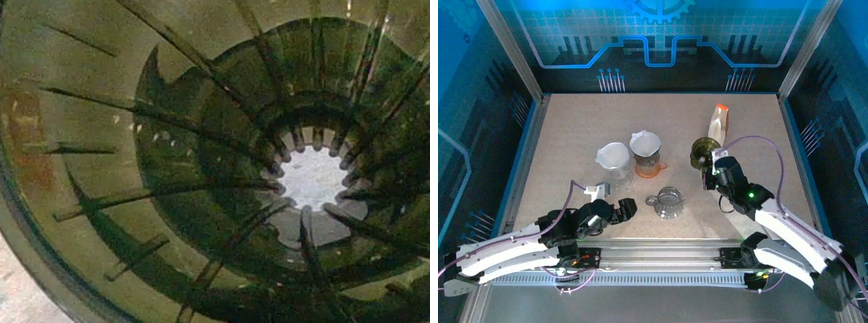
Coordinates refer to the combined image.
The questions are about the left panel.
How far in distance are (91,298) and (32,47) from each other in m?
0.048

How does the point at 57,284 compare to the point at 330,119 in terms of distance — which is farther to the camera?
the point at 330,119

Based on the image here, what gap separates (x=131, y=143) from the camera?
0.404ft

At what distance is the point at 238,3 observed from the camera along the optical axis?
137 millimetres

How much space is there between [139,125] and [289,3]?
5.0 cm

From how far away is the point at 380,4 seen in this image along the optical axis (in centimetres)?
13.7

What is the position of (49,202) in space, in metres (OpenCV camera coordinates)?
(-0.026, 0.006, 0.089)

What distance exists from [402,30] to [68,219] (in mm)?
94

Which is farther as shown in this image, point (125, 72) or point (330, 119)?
point (330, 119)

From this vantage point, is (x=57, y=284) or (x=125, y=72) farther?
(x=125, y=72)

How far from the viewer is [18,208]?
0.079 metres

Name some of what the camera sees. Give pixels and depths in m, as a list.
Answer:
- dark green dripper [317, 115]: 0.163 m

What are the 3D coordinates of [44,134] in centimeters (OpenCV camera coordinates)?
(-3.0, -0.5, 9.9)

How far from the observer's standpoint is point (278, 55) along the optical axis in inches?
5.95

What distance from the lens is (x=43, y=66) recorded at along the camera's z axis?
10.1 centimetres

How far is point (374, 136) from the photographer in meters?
0.157

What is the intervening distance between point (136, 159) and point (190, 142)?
0.021m

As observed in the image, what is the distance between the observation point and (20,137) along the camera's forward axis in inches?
3.59
